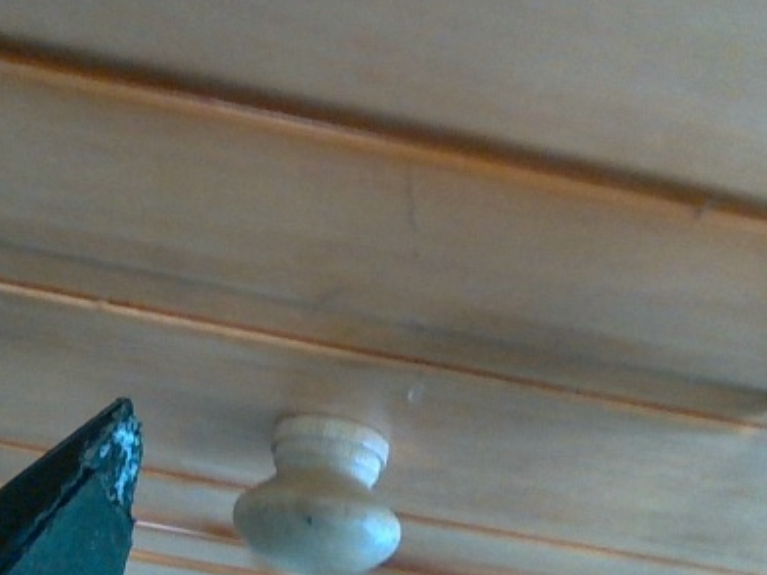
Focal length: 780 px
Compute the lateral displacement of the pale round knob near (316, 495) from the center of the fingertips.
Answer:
left: 1.7 centimetres
